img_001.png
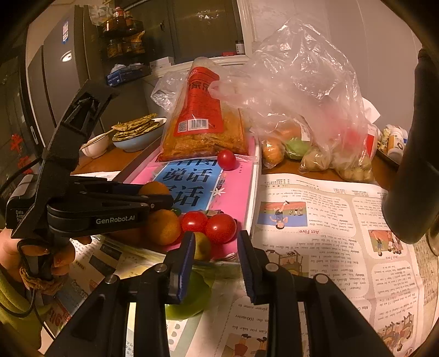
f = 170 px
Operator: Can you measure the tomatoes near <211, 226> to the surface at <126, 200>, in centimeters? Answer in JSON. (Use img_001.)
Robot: {"result_cm": 8.1}
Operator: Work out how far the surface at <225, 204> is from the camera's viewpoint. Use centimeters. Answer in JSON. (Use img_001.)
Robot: {"result_cm": 21.3}
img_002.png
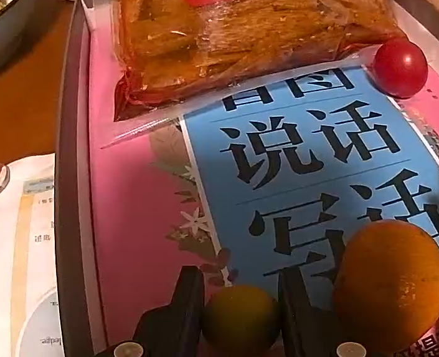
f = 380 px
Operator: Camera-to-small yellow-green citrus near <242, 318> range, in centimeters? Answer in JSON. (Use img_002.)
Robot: {"result_cm": 10.6}
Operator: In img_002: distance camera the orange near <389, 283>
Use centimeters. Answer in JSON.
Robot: {"result_cm": 9.8}
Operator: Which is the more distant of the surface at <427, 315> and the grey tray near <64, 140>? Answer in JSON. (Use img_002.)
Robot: {"result": "grey tray near <64, 140>"}
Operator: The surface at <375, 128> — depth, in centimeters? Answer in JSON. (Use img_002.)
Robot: {"result_cm": 18.1}
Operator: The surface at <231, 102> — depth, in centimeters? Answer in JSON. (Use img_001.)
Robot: {"result_cm": 26.6}
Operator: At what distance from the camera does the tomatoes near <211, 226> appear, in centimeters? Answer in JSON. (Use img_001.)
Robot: {"result_cm": 15.4}
